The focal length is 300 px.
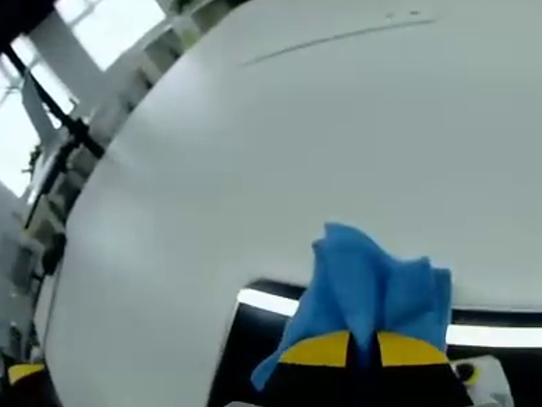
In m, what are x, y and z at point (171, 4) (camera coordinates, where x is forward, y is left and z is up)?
(3.135, 1.524, 2.557)

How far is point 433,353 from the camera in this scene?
0.08 m

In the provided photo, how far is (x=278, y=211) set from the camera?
209 millimetres

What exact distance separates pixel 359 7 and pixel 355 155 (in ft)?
1.06

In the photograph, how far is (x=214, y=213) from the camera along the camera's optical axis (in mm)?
251

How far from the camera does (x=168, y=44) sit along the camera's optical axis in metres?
4.08

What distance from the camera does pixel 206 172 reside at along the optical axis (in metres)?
0.30

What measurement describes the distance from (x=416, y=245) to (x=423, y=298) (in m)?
0.04

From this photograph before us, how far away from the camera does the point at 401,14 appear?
29.2cm

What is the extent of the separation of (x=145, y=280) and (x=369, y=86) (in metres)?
0.27

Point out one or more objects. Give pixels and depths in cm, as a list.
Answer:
- blue cleaning cloth (368,293): 11.0 cm

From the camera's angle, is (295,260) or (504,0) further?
(504,0)

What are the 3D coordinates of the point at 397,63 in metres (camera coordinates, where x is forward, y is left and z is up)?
(0.235, -0.112, 0.133)

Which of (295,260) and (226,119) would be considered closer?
(295,260)

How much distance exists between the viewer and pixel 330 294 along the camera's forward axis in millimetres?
119

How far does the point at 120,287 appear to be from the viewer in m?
0.28

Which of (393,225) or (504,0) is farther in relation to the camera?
(504,0)

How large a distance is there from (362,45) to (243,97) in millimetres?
157
